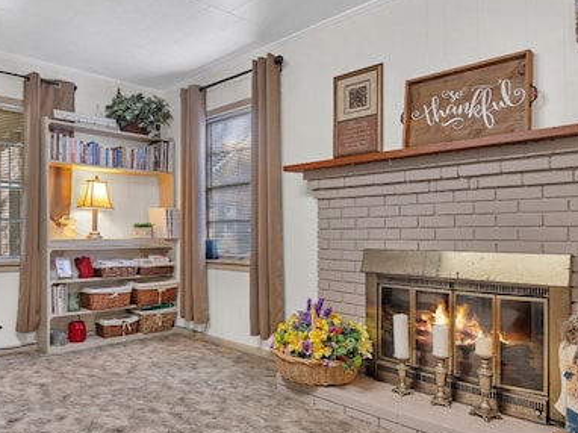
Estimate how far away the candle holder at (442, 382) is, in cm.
244.1
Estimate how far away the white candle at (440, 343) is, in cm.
244.8
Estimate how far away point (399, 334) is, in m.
2.65
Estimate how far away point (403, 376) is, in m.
2.61
